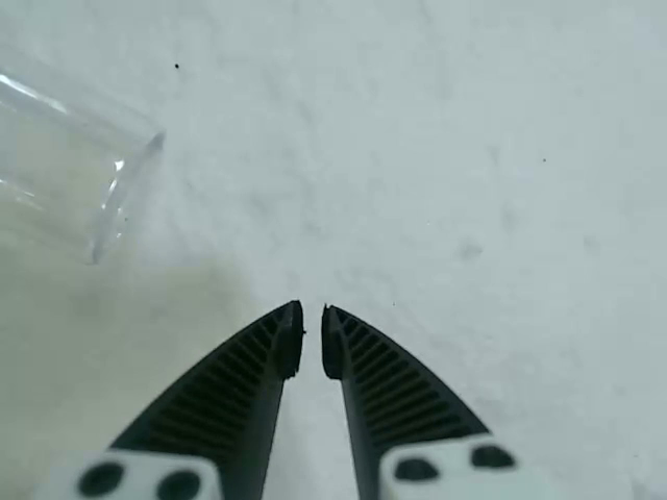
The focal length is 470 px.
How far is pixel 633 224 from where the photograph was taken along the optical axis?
0.663 ft

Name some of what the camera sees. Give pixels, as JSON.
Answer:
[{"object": "clear bottle", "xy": [63, 171]}]

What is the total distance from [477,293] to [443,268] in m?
0.019

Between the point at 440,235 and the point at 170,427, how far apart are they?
0.125 m

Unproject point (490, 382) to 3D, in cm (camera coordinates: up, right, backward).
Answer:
(-5.6, 6.7, -19.5)

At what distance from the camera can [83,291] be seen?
6.23 inches

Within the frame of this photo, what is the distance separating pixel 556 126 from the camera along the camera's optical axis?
0.187 metres

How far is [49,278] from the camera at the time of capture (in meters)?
0.155

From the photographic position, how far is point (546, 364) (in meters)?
0.201

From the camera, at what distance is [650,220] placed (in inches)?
8.05

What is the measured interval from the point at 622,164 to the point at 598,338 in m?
0.074

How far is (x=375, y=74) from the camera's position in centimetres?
16.8

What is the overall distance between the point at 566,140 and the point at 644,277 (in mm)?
73

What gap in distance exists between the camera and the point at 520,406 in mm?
200

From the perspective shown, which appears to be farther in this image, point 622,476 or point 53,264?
point 622,476

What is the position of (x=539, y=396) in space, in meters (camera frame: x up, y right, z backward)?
(-0.064, 0.090, -0.202)
